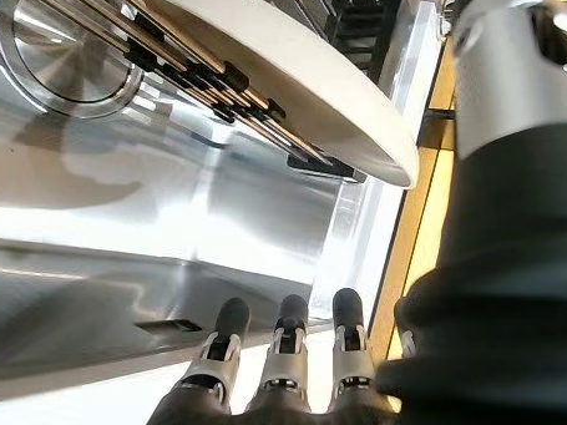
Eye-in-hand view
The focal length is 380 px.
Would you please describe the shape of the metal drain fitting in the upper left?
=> The drain fitting is round.
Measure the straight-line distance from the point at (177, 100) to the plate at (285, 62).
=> 13.2 inches
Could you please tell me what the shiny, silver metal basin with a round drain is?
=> A stainless steel sink
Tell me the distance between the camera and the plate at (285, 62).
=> 5.4 inches
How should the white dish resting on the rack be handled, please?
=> Grip its rim gently but firmly
